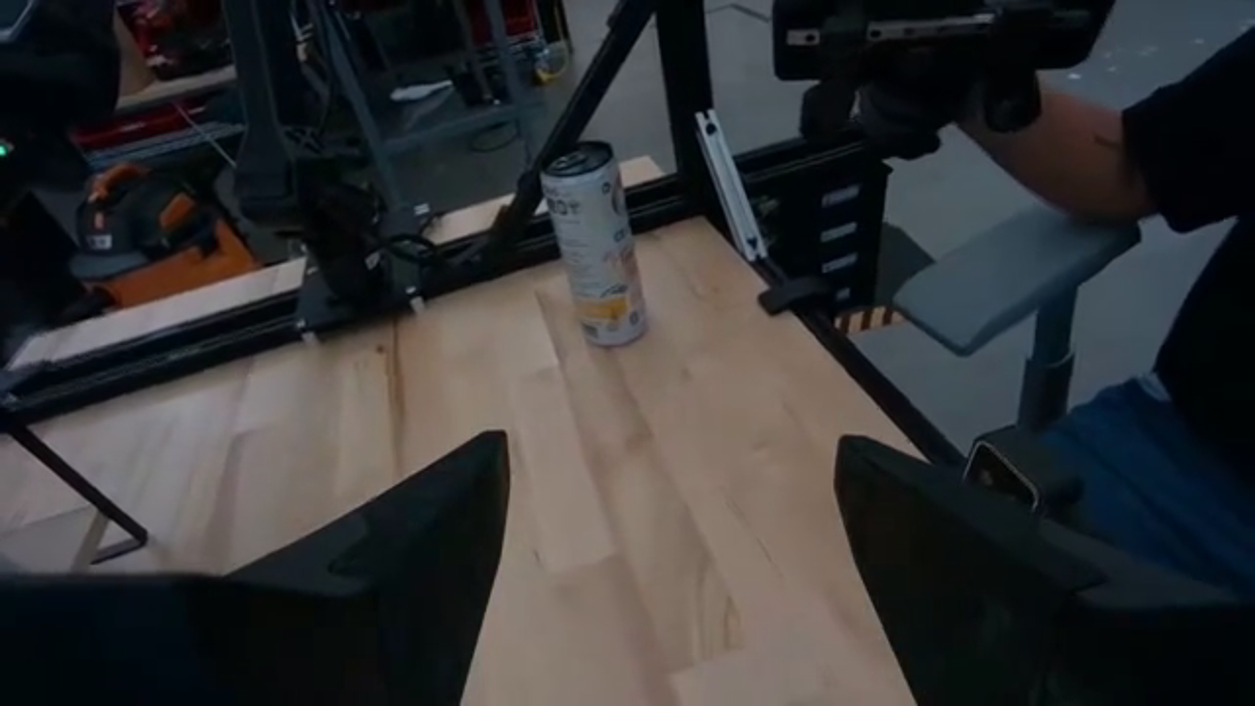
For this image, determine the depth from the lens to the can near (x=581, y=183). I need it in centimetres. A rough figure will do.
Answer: Estimated at 44 centimetres.
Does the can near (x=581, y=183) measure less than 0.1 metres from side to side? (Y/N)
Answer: Y.
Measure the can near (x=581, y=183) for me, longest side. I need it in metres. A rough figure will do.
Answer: around 0.16 metres
